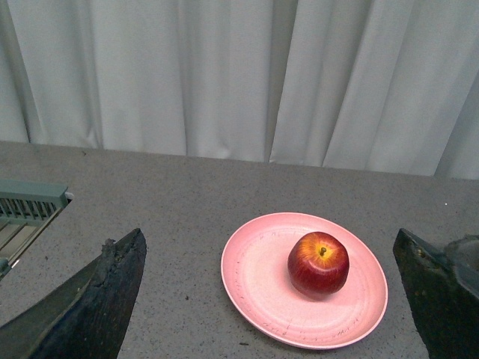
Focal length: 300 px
### which direction should the robot hand go, and how much, to face the apple at (x=318, y=259) straight on
Use metres. Leave out the unit. Positive means left and up.
[-0.089, -0.200]

### Give the along-axis distance from the fingertip plane to the apple at (x=318, y=259). Use metres. Leave out the unit.
0.194

